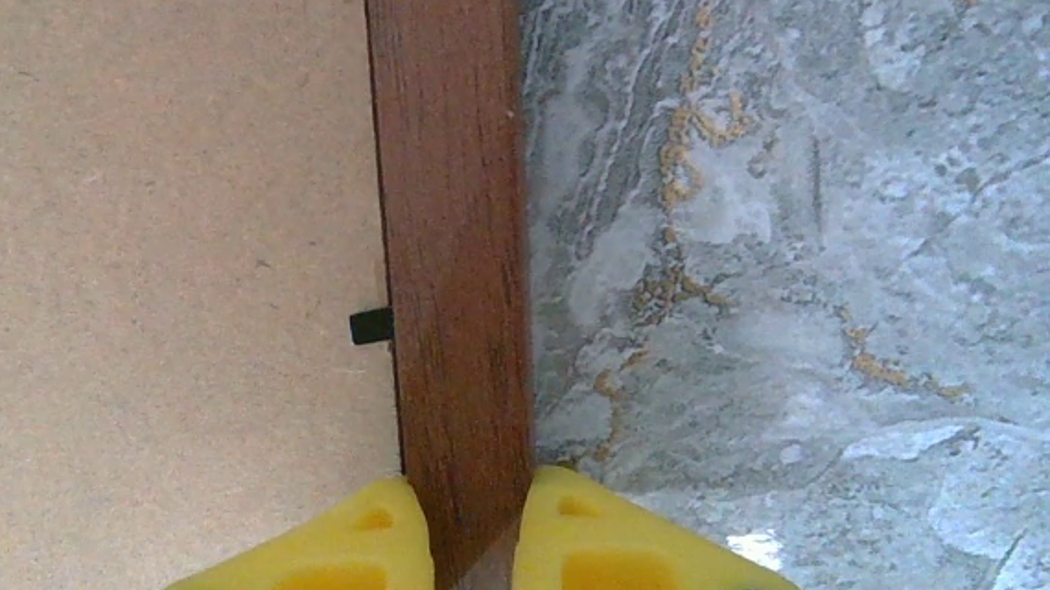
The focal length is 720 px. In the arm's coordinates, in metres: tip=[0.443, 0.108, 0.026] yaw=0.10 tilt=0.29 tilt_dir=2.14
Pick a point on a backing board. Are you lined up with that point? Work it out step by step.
Backing board: at (113, 260)
Where the gripper would land: (472, 509)
Gap right in the image ~ -0.050 m
Gap up in the image ~ 0.032 m
Image right, in the arm's axes = (cos(yaw), sin(yaw)) = (cos(0.10), sin(0.10)) = (0.995, 0.100)
Image up, in the arm's axes = (-sin(yaw), cos(yaw)) = (-0.100, 0.995)
Move = gap right * image right + gap up * image up = -0.050 * (0.995, 0.100) + 0.032 * (-0.100, 0.995) = (-0.053, 0.027) m
Target = tip + move = (0.443, 0.108) + (-0.053, 0.027) = (0.390, 0.135) m
Length of the move = sqrt((-0.053)**2 + 0.027**2) = 0.059 m
Lined up (within 0.02 m)? 0.059 >= 0.02, so no
